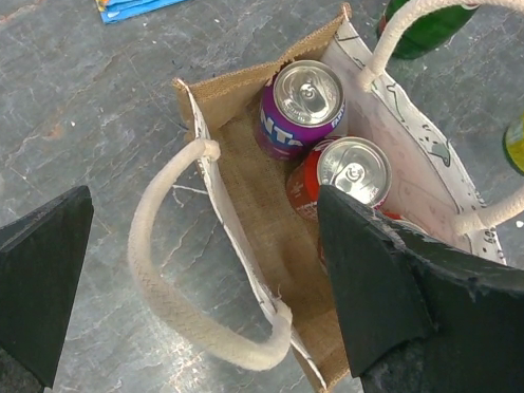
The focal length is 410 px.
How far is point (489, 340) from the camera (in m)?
0.06
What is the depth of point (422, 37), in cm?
38.8
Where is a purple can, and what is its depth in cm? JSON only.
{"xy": [303, 98], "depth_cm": 31.0}
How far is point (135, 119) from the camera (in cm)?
42.9
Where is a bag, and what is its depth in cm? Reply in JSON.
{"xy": [432, 192], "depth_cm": 29.3}
